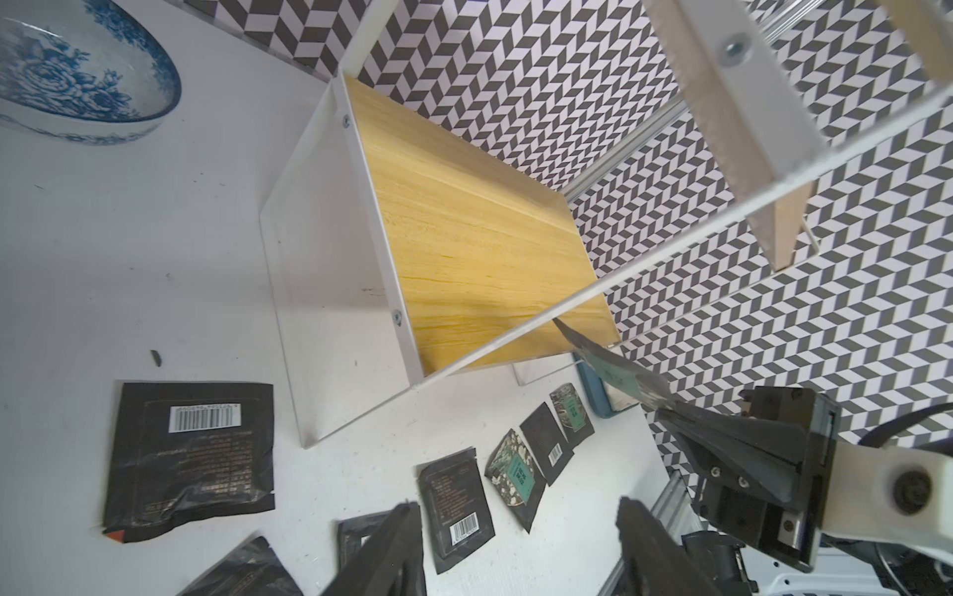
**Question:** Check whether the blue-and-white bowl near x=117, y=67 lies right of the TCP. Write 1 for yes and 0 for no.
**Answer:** 0

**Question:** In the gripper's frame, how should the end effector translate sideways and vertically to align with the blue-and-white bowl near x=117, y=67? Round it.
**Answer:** 28 centimetres left, then 13 centimetres up.

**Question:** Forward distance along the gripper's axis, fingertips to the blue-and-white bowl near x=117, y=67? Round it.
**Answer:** 23 centimetres forward.

